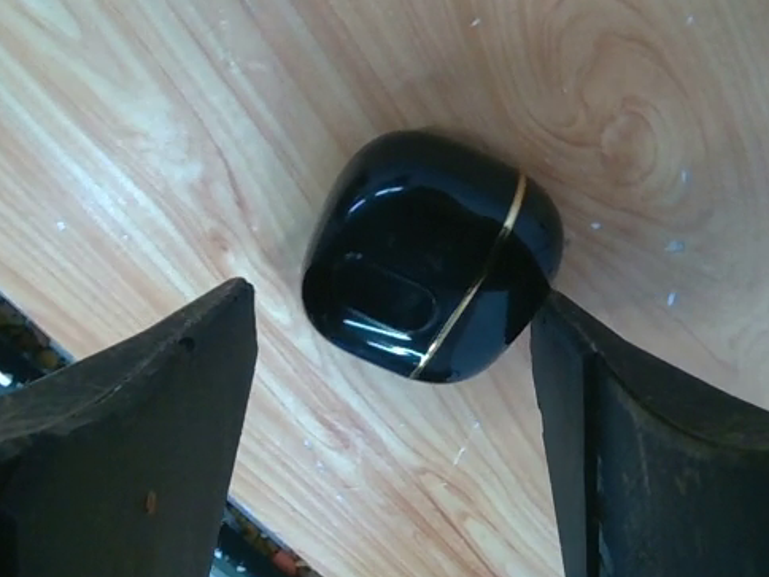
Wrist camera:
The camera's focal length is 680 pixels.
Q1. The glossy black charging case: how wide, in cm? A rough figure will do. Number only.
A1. 4

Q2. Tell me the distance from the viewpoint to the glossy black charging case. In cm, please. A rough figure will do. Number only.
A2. 12

